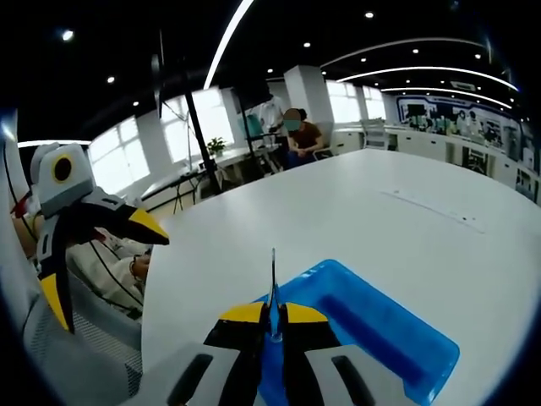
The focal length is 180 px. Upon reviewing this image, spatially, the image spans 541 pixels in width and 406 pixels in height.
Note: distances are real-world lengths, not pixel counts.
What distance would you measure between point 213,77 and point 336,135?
3.00m

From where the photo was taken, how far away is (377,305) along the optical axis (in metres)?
0.12

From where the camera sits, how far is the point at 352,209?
356 millimetres

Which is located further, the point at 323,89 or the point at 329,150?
the point at 323,89

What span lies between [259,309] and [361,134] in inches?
128.84

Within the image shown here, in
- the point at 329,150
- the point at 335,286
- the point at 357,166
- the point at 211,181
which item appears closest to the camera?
the point at 335,286

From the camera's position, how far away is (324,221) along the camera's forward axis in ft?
1.12

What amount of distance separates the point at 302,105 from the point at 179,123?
2.87 m

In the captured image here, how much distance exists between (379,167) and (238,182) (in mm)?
2528

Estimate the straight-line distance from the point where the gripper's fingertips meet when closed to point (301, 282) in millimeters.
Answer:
44

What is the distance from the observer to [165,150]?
3.43 meters

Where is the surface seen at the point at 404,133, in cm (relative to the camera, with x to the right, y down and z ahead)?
(182.7, -115.8, 178.3)

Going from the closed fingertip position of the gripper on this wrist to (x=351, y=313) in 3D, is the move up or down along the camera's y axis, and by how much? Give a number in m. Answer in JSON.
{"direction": "down", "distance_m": 0.040}

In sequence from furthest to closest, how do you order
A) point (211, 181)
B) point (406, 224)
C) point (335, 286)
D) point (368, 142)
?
point (368, 142)
point (211, 181)
point (406, 224)
point (335, 286)

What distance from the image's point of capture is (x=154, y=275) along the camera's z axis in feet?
0.95

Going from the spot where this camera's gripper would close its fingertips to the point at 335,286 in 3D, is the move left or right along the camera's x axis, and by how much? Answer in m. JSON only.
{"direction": "right", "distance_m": 0.063}

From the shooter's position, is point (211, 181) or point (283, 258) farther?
point (211, 181)

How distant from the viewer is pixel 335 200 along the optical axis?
1.354 ft

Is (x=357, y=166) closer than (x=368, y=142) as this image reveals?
Yes

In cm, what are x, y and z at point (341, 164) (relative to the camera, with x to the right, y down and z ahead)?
(29.1, -21.9, 69.3)

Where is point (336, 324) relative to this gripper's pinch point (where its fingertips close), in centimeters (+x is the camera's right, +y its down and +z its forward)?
(6.2, 5.0, 2.7)

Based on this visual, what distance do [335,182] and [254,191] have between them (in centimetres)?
26.4

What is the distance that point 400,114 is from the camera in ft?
15.75

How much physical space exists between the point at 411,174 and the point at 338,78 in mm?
5389

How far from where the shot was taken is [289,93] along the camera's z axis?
3.57 m

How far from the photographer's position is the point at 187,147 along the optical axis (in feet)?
11.91

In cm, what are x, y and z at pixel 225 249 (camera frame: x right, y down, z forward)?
(-9.1, 6.3, 33.0)
